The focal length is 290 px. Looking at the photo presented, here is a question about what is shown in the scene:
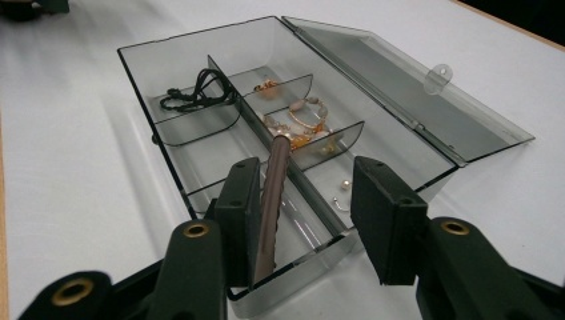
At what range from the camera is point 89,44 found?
0.903 ft

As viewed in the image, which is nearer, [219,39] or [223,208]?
[223,208]

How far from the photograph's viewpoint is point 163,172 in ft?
0.61

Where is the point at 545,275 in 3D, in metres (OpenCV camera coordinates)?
(0.141, 0.062, 0.155)

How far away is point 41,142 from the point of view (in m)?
0.20

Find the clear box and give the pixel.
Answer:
[165,56]

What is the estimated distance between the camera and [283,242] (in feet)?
0.51

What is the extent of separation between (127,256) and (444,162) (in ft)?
0.56

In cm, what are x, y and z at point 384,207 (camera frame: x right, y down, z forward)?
(2.6, 1.2, 7.4)

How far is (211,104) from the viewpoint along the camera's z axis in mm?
204

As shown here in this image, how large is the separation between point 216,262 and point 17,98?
0.858 ft

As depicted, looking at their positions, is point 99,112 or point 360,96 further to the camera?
point 99,112

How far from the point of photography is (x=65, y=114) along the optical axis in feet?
0.70

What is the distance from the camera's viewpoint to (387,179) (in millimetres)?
81

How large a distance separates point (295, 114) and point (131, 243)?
0.14 meters

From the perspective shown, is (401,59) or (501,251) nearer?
(501,251)

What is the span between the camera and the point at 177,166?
18.7cm

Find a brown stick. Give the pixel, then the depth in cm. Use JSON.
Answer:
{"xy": [272, 200], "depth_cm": 14.8}

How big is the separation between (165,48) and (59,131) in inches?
3.74
